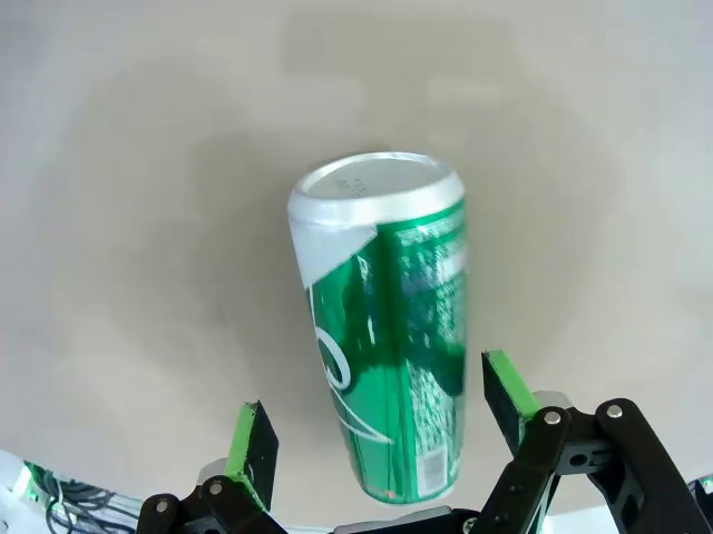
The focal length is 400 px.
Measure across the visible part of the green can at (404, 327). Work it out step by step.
True span ≈ 4.8 cm
Endpoints: (316, 333), (465, 324)
Span in the image = sqrt((465 - 316)^2 + (333 - 324)^2) = 149 px
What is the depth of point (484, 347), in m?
0.180
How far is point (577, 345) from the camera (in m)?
0.182
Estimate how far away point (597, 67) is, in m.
0.119
